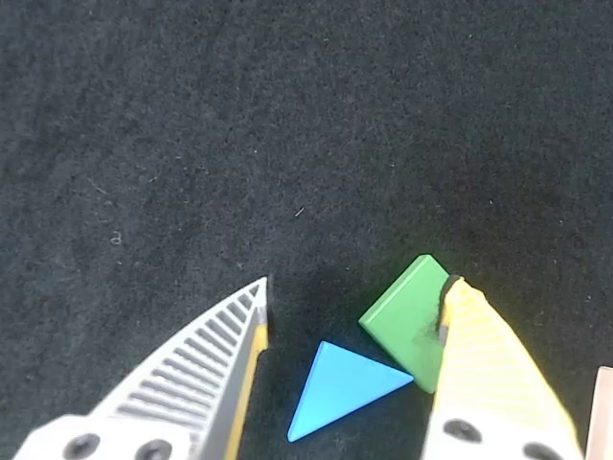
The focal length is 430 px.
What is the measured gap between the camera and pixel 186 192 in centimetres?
15.4

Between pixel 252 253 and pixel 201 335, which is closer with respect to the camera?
pixel 201 335

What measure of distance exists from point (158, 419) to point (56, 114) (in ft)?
0.385

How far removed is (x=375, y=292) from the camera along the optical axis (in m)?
0.160

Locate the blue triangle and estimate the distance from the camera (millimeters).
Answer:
(340,388), 149 millimeters

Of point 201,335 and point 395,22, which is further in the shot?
point 395,22

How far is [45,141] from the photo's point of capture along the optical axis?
0.149m

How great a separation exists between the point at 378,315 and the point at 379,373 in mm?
20

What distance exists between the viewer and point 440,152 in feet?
0.554

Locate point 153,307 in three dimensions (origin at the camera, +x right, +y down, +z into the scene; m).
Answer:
(-0.049, 0.028, 0.149)

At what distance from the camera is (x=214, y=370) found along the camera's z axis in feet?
0.305

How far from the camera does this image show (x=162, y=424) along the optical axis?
7.6 centimetres

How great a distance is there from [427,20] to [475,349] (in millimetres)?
133

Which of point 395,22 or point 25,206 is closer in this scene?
point 25,206

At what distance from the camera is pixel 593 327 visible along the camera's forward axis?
0.171 m

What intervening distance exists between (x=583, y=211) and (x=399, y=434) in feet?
0.373

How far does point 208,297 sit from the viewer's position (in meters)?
0.152

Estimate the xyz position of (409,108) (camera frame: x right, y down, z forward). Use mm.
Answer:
(44, -45, 169)
